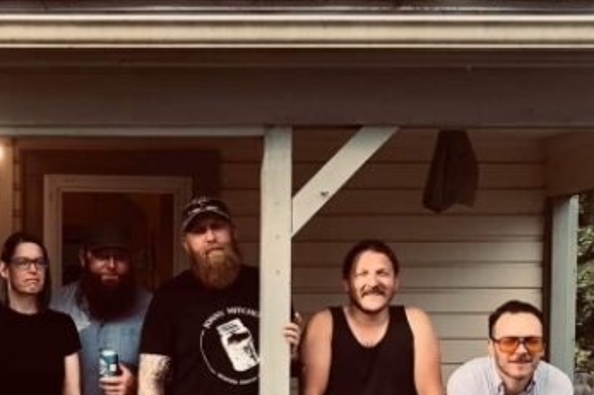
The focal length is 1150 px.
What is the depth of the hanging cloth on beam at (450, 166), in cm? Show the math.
Endpoints: (459, 129), (439, 213)
Actual span ≈ 42.1 cm
Span in pixels = √((459 − 439)² + (213 − 129)²) = 86 px
Distance from the camera = focal length × actual span ÷ span in pixels = 1150 × 42.1 ÷ 86 = 563.0 cm
